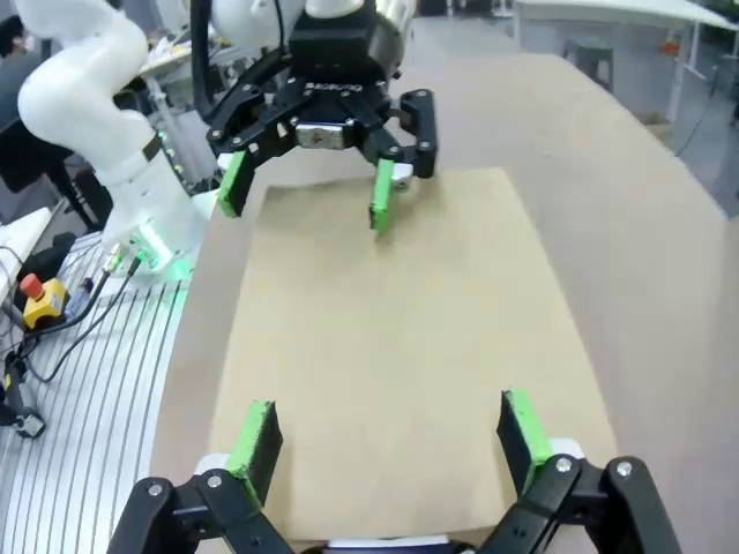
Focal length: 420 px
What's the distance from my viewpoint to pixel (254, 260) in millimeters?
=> 231 mm
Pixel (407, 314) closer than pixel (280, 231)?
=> Yes
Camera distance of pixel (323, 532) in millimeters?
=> 130 mm
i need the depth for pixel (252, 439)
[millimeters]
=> 115 mm
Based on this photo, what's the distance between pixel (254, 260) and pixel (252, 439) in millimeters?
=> 134 mm
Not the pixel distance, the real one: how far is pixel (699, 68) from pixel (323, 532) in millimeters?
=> 4293 mm
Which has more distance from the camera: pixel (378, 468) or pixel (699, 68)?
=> Pixel (699, 68)
